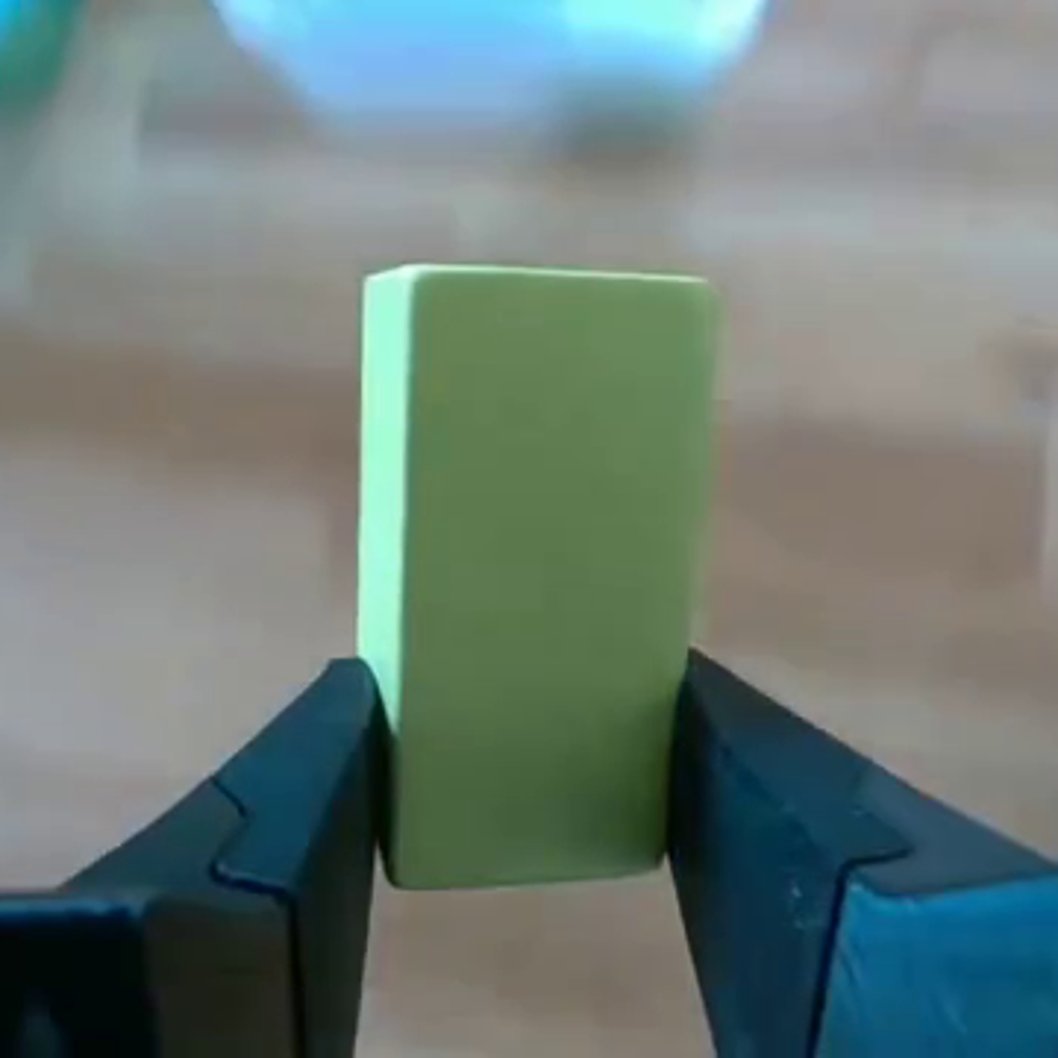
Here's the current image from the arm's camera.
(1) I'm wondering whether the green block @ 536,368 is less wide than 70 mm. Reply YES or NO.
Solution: YES
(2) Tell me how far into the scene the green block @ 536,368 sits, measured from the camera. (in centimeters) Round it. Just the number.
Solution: 8
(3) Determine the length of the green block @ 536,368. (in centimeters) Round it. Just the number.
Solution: 6
